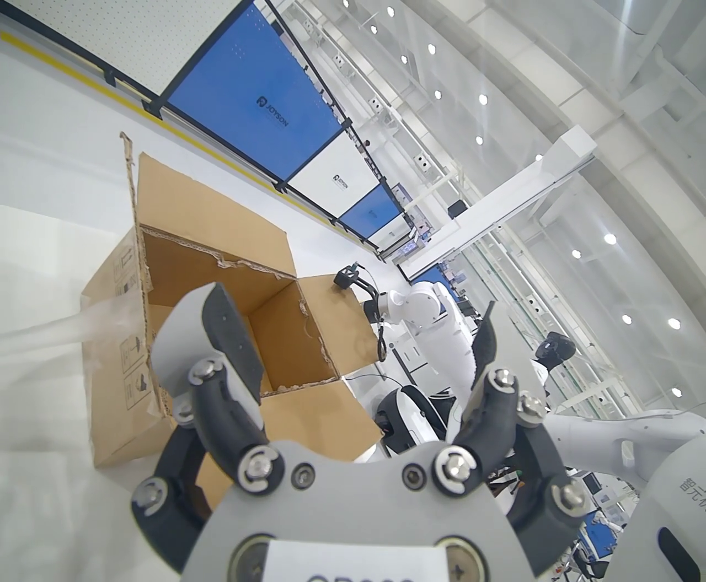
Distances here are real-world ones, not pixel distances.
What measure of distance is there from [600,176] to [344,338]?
8160 mm

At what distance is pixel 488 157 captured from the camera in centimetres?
726.1

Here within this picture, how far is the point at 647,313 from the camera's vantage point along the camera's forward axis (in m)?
6.014

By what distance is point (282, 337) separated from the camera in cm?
54.0

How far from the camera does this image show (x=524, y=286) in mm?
7674

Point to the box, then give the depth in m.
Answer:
(220,221), 0.433 m

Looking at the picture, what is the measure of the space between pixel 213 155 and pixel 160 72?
26.97 inches

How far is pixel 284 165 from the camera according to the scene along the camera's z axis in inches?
118.91

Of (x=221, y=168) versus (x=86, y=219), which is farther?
(x=221, y=168)

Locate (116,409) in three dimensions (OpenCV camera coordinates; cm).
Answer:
(-25.6, 12.4, 26.1)

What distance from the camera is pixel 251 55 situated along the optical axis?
191.8 centimetres

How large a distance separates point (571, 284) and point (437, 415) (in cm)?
751.3

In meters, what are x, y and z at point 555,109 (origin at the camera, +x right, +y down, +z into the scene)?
(4.327, -4.031, 5.478)

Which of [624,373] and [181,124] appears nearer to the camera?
[181,124]

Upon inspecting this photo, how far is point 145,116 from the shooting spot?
176.7cm

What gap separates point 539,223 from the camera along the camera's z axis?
7516 mm

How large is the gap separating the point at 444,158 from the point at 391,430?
781.1cm

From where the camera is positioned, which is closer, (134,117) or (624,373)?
(134,117)
